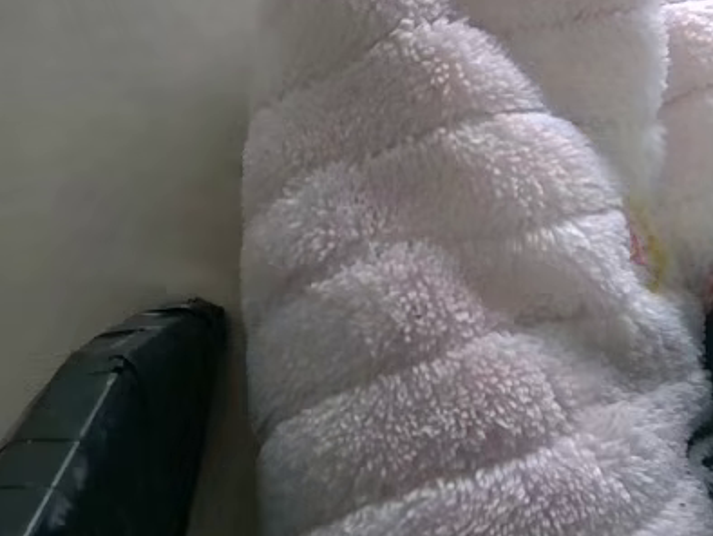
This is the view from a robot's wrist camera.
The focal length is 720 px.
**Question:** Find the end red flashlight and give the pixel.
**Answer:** I can't see the end red flashlight here.

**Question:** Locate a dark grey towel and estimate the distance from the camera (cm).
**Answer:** I can't see the dark grey towel here.

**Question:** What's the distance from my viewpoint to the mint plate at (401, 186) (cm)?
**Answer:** I don't see a mint plate.

**Question:** Which sits in front relative to the camera, the towel at (509, 245) or the surface at (695, 57)?
**Answer:** the towel at (509, 245)

